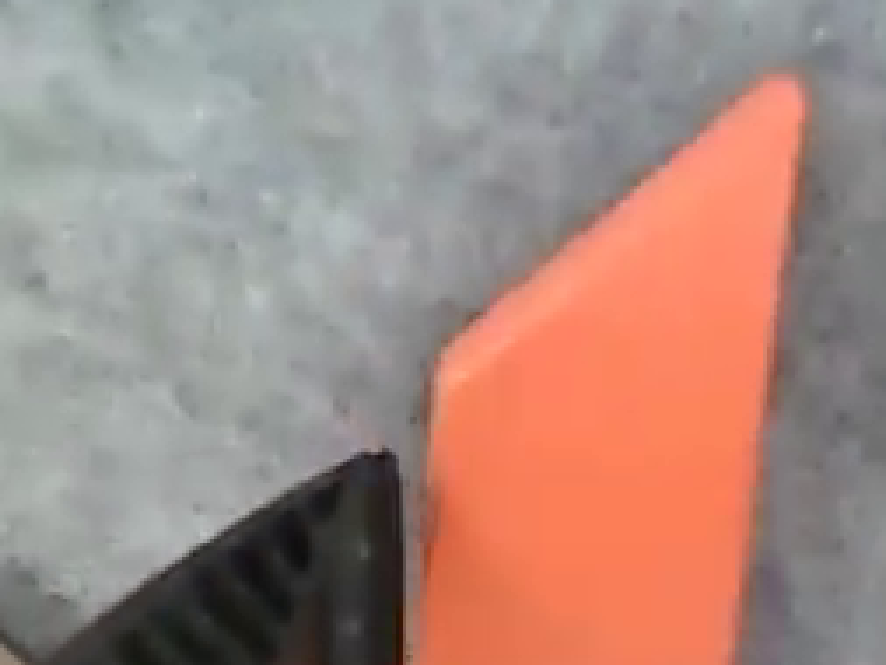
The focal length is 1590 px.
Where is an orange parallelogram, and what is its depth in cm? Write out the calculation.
Location: (597, 477)
Edges: (425, 484), (755, 527)
Apparent span = sqrt((755 - 425)**2 + (527 - 484)**2) = 333 px
Real span ~ 2.5 cm
Distance from the camera = focal length * real span / apparent span = 1590 * 2.5 / 333 = 11.9 cm
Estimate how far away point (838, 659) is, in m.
0.132
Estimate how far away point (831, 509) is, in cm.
12.9
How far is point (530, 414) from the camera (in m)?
0.115
